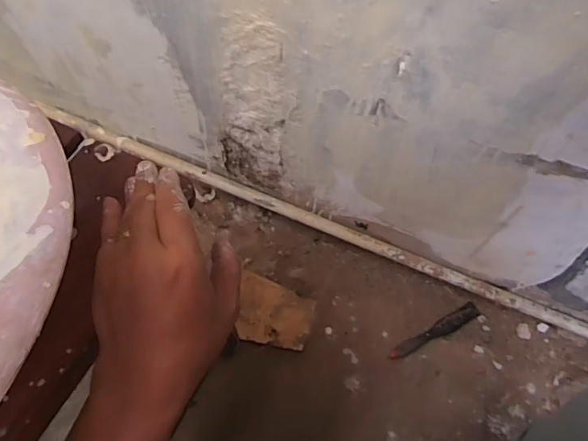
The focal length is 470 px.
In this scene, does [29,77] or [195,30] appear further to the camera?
[29,77]

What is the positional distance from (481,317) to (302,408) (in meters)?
0.340

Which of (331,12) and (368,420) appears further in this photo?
(368,420)

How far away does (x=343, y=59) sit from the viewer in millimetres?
518

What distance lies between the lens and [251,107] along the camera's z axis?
2.132 ft

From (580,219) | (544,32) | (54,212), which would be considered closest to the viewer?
(54,212)

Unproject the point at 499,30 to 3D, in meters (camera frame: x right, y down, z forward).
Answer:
(0.187, -0.173, 0.418)

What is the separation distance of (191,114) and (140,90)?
0.088 meters

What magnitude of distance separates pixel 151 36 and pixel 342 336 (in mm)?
533

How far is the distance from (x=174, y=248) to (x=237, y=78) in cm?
39.1

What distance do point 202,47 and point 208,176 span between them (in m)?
0.273

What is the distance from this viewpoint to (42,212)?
22.5 centimetres

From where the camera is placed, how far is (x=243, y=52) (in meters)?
0.574

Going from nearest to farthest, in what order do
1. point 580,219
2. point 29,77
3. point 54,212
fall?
point 54,212, point 580,219, point 29,77

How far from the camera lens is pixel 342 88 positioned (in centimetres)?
55.3

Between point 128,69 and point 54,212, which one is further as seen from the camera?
point 128,69

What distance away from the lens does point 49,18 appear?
68.4 cm

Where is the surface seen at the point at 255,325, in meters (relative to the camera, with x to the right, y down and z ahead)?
(-0.064, 0.176, 0.783)

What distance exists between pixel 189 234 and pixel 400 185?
42.8cm

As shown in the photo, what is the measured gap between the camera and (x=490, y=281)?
751 mm

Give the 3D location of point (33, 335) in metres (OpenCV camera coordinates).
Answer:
(-0.113, 0.050, 0.207)

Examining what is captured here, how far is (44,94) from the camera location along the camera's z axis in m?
0.869

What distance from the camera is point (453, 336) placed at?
774 mm
